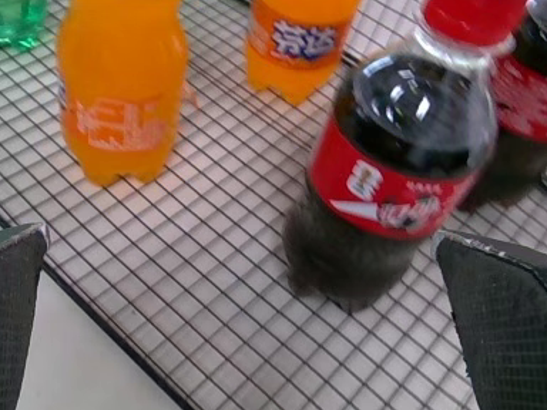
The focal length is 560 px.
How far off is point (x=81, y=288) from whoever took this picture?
That's 10 inches.
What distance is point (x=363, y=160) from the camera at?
The depth is 9 inches.
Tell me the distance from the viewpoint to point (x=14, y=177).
The camera is 11 inches from point (x=14, y=177).
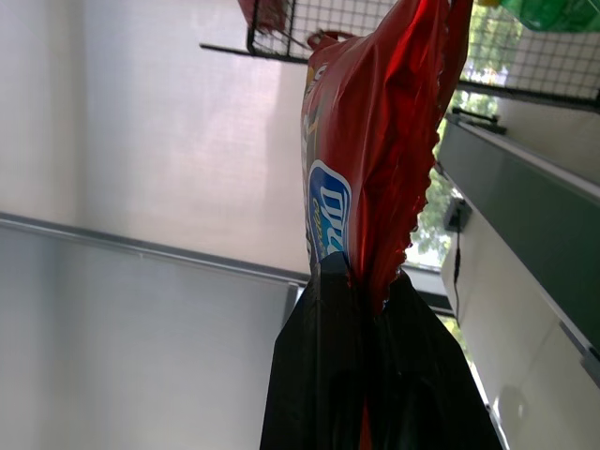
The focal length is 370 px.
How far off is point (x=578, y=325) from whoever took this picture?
That's 9 inches.
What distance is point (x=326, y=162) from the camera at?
The depth is 4 inches.
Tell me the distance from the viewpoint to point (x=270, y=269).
The camera is 40 inches from point (x=270, y=269).
